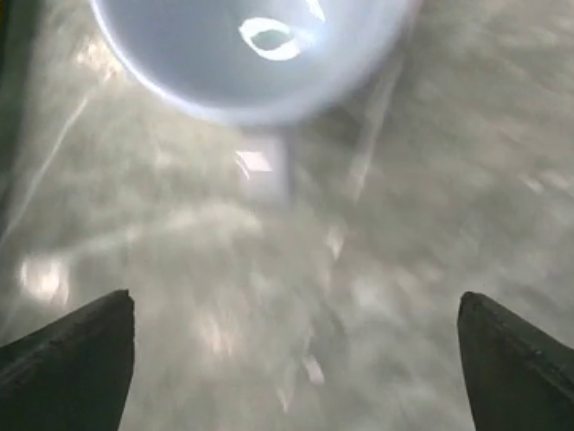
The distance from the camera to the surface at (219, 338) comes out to 27.2 cm.
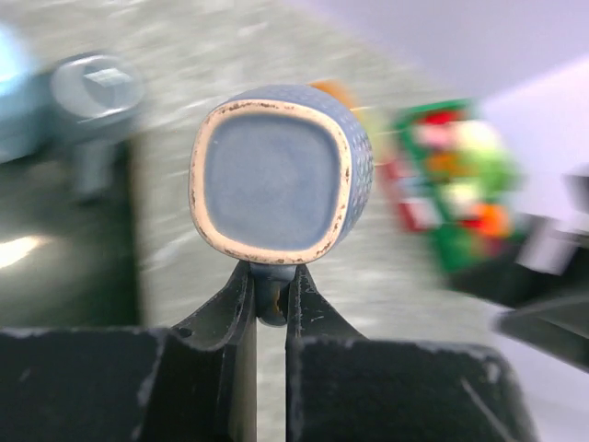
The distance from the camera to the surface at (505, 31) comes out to 67.9 cm.
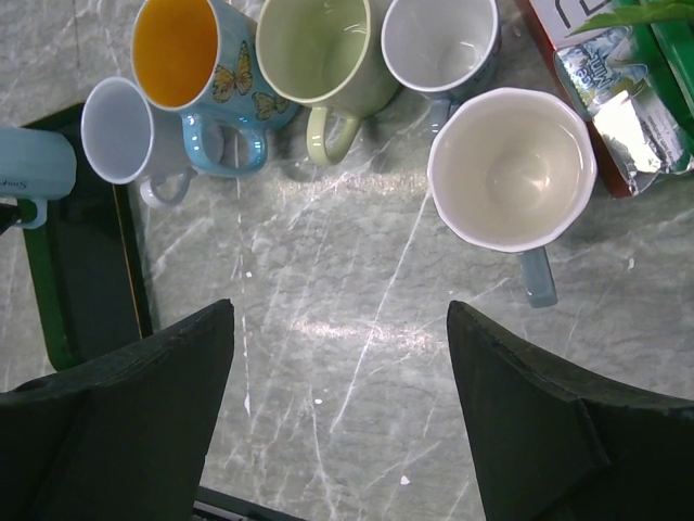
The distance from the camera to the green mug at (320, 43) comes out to 33.9 cm.
